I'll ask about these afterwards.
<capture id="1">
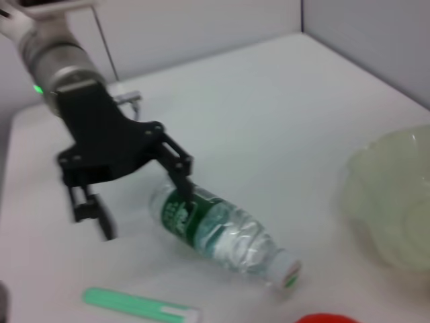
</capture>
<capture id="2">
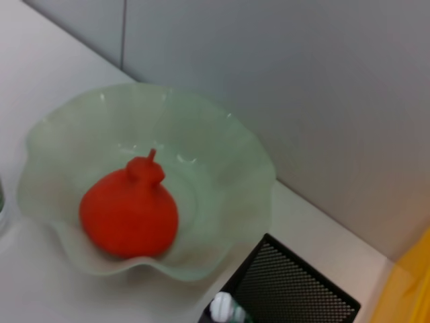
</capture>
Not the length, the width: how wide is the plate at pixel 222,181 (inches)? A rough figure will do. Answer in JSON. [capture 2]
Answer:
{"value_in": 8}
